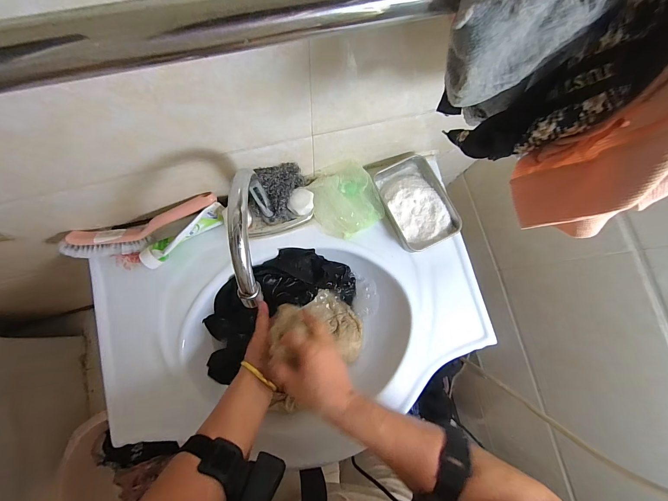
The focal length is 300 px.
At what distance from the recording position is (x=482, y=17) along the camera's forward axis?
4.05 inches

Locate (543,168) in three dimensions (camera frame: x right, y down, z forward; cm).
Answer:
(11.2, -4.4, 16.2)

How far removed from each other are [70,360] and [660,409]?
1446 millimetres

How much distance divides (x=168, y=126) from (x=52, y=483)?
1.24m

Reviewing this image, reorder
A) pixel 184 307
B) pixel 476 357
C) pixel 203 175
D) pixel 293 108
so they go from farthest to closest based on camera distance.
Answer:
pixel 476 357 > pixel 184 307 > pixel 203 175 > pixel 293 108

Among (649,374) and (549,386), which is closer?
(649,374)

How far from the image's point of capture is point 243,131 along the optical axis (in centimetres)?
33.6

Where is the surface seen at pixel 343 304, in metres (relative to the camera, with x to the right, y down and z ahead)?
(0.017, 0.101, 0.568)

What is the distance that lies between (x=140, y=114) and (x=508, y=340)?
0.81 meters

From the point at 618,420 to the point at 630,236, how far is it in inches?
12.53

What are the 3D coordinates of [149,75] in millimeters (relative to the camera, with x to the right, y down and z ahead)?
(-141, -134, 232)

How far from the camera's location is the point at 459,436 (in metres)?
0.32

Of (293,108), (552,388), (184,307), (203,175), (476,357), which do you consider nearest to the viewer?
(293,108)

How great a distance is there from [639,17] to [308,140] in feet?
1.07

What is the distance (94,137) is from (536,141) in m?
0.36

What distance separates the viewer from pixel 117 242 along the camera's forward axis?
1.511 feet

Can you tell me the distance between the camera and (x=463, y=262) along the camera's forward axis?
51.2cm

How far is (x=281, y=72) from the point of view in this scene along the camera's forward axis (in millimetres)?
267

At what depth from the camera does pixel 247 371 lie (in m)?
0.41

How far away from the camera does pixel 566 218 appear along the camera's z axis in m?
0.15

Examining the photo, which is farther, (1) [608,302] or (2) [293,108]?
(1) [608,302]

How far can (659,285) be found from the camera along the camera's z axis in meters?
0.38
